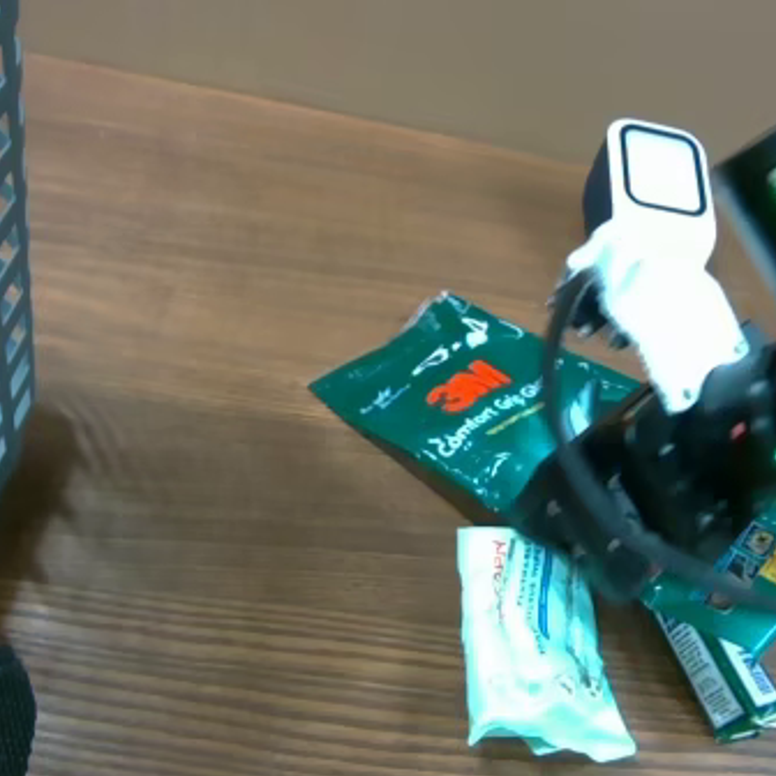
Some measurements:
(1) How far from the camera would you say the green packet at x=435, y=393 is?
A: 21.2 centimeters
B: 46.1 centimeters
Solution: B: 46.1 centimeters
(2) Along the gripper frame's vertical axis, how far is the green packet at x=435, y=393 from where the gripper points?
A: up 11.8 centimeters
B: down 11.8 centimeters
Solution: B: down 11.8 centimeters
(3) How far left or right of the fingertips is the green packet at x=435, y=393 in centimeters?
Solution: Right 0.8 centimeters
